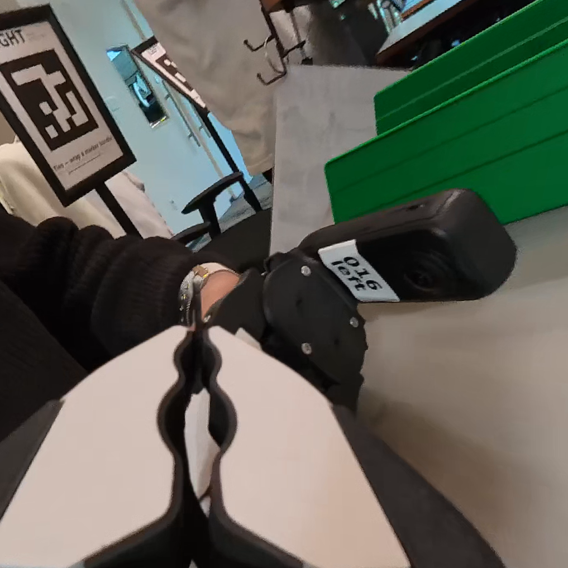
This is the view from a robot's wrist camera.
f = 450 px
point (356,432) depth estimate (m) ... 0.091
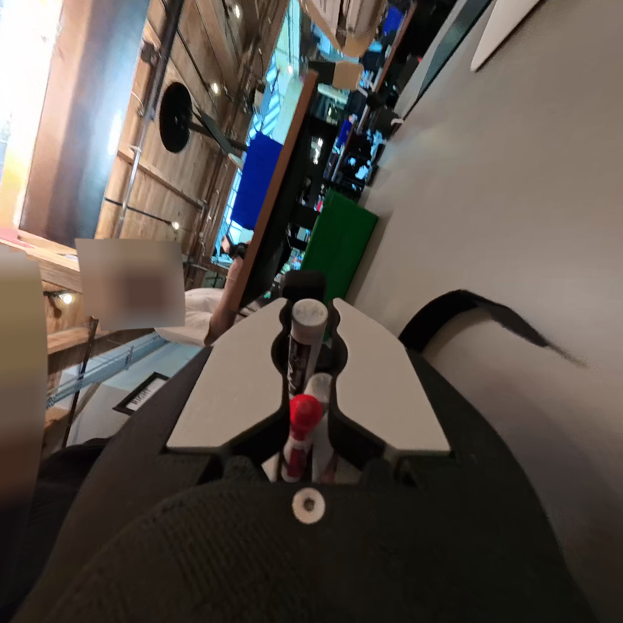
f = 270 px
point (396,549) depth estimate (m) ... 0.045
